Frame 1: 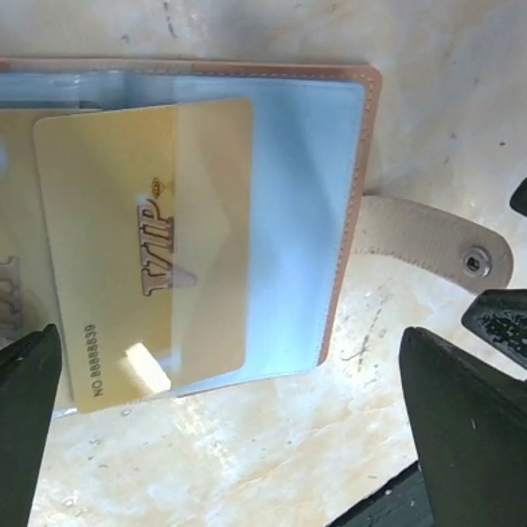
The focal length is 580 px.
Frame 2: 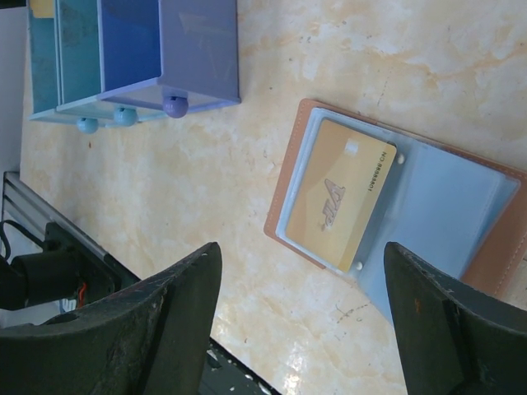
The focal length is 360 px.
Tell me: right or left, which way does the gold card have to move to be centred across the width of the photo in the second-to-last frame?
Right

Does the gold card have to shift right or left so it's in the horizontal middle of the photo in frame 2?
Left

